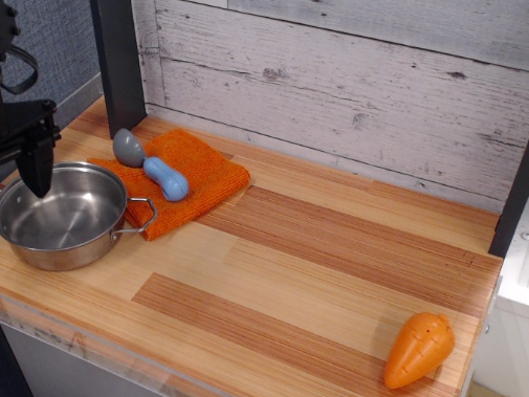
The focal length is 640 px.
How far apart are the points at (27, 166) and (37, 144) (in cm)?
3.0
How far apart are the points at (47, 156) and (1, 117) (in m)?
0.049
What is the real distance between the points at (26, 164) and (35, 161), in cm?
2.0
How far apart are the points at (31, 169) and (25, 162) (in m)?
0.008
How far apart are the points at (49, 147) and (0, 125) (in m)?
0.042
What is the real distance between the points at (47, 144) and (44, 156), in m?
0.010
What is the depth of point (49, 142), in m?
0.425
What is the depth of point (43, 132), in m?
0.424
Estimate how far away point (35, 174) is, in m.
0.442
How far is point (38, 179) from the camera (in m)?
0.443
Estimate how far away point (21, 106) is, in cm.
41.7
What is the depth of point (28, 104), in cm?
41.9
